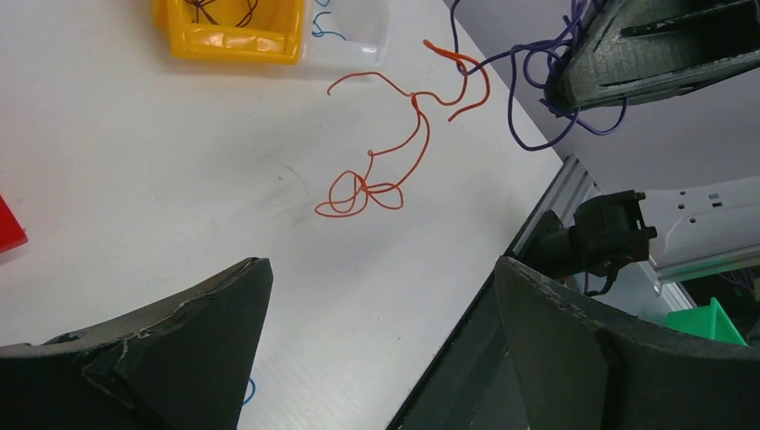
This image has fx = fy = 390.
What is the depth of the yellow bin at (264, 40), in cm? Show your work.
Physical size: about 12.0 cm
Opposite edges: (167, 32), (301, 32)
Size in the image = 301 - 167 = 134 px
Depth = focal length * physical size / size in the image = 390 * 12.0 / 134 = 34.9 cm
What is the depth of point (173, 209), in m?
0.308
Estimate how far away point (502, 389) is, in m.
0.432
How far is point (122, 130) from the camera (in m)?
0.308
